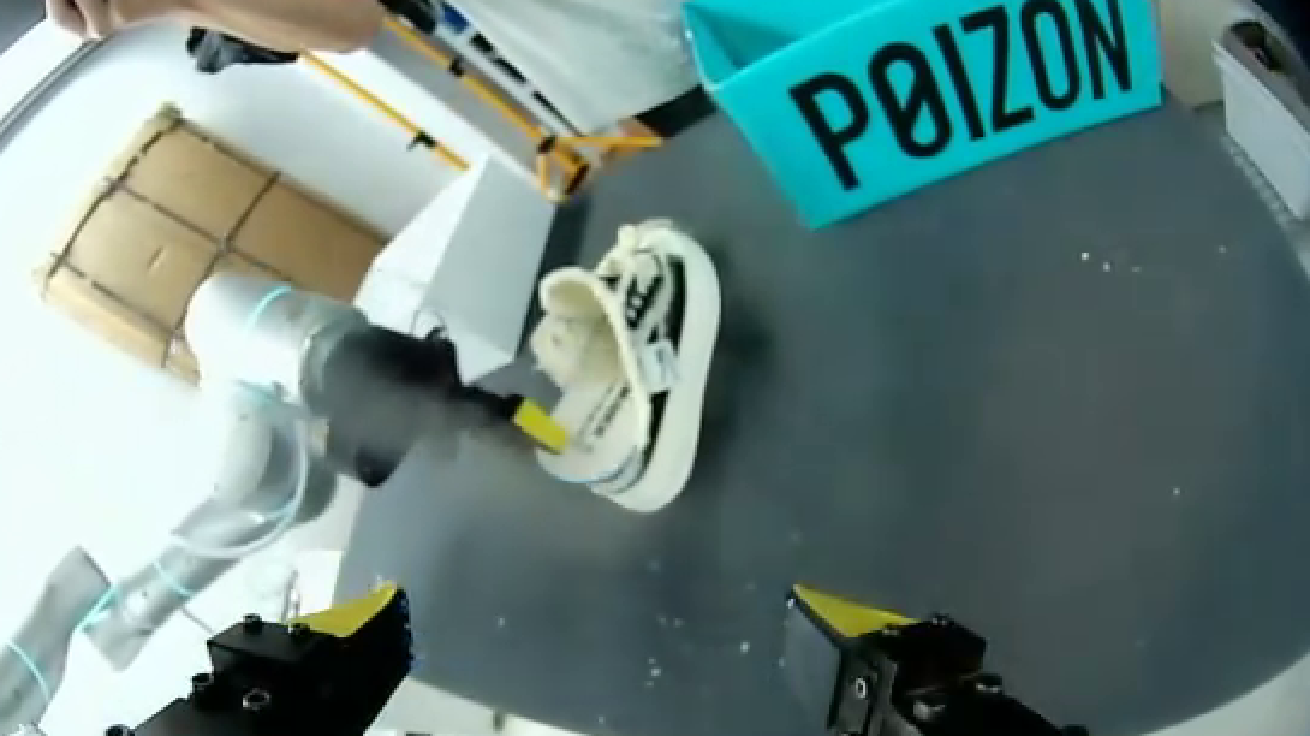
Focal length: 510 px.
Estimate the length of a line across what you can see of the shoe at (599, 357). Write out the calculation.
Physical size ≈ 14.0 cm
Edge pixels: (533, 347), (708, 374)
Size in the image = sqrt((708 - 533)^2 + (374 - 347)^2) = 177 px
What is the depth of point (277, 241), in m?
1.387
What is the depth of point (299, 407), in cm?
35.9
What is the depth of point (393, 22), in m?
1.523
